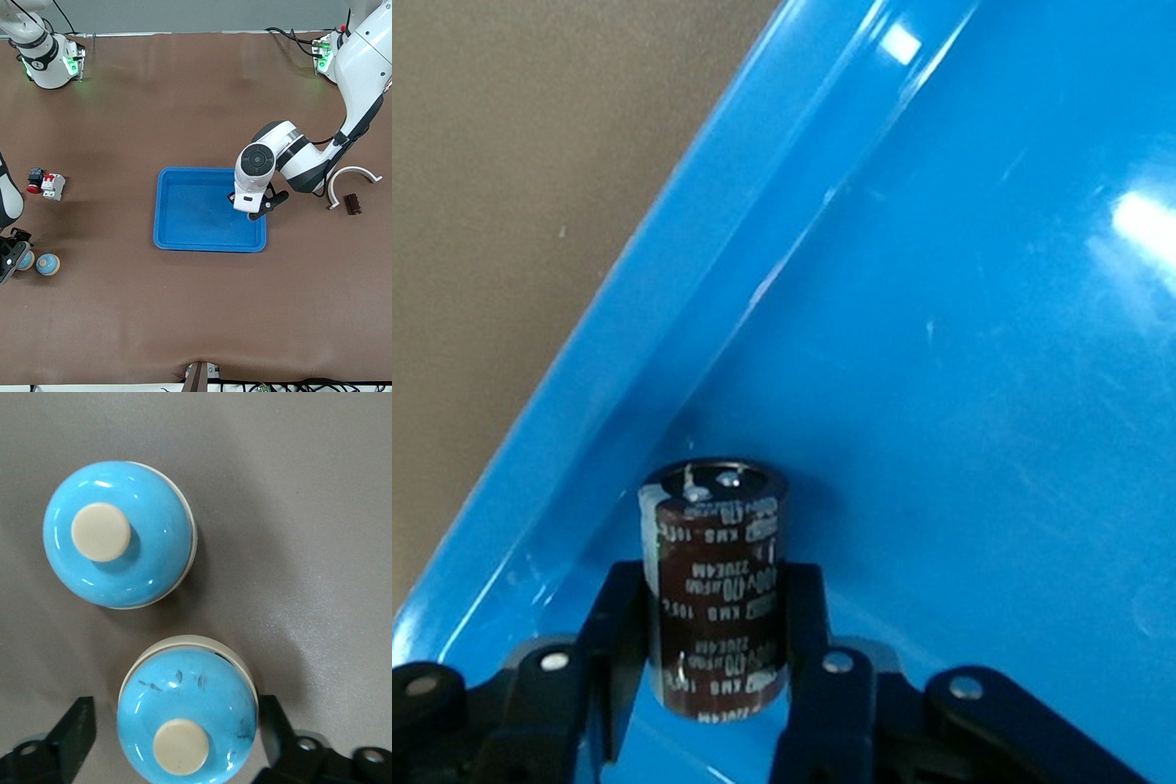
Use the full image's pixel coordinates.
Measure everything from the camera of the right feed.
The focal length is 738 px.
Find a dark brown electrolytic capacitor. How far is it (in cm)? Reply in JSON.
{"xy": [711, 590], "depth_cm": 13.7}
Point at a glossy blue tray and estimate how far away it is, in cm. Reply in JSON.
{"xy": [1059, 367], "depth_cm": 14.7}
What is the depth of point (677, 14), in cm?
14.5
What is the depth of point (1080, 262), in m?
0.14
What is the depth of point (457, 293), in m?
0.17
